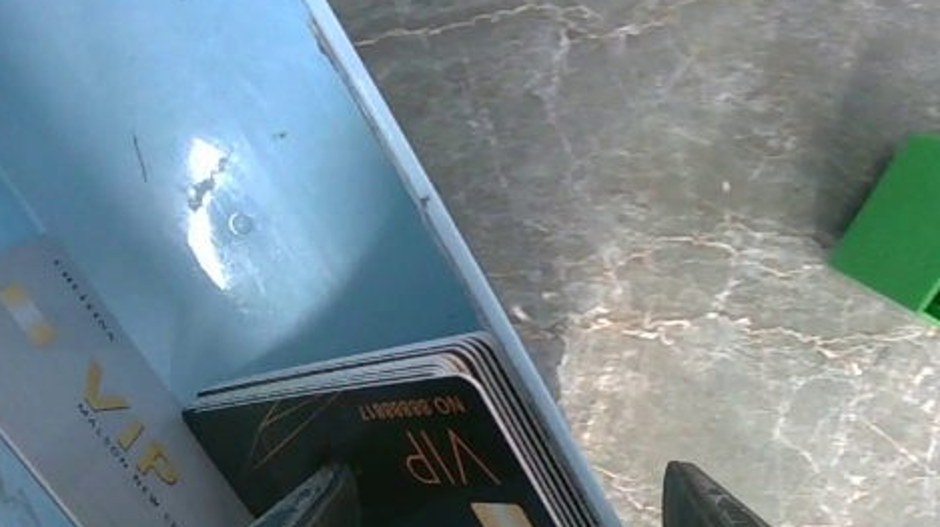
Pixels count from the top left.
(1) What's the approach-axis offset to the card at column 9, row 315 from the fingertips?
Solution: 0.020 m from the fingertips.
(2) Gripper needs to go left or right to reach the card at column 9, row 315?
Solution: Looks like left.
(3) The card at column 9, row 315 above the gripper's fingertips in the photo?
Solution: Yes.
